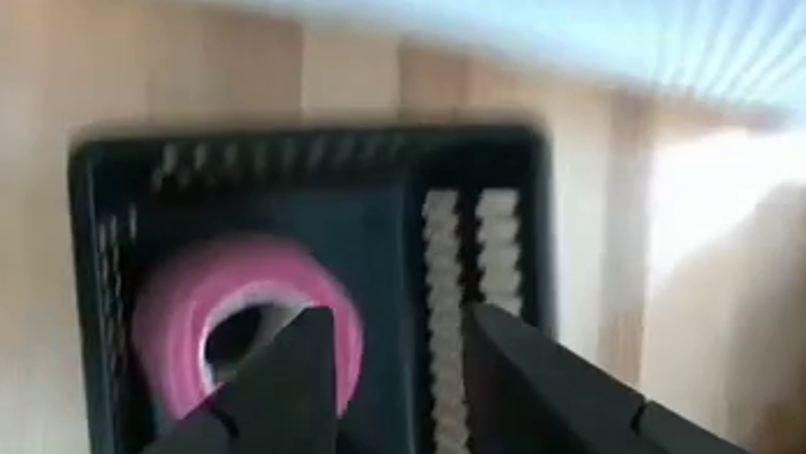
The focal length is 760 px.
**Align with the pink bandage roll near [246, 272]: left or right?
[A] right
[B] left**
B

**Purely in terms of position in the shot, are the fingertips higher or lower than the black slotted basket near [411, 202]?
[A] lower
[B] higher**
A

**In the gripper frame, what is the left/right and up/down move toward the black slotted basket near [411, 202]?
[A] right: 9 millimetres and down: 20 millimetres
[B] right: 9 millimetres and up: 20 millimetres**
A

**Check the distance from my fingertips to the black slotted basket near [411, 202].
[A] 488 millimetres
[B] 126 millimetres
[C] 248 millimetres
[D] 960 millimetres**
B

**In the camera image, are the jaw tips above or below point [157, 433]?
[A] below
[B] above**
B

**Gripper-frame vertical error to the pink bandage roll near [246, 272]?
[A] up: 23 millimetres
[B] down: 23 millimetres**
B

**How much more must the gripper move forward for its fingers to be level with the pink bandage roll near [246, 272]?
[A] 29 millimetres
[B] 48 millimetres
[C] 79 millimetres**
C

